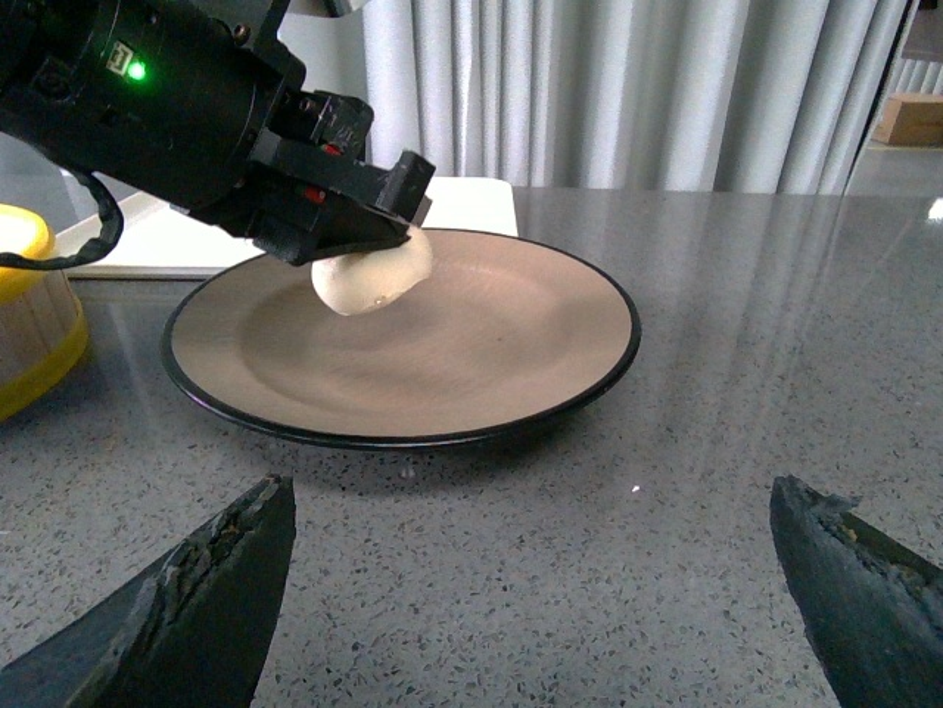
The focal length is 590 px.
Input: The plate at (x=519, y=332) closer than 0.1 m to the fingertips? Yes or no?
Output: No
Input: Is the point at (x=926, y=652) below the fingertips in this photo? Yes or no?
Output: Yes
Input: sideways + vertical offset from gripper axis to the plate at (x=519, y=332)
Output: Right: 0.017 m and down: 0.075 m
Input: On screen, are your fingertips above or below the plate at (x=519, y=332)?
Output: Below
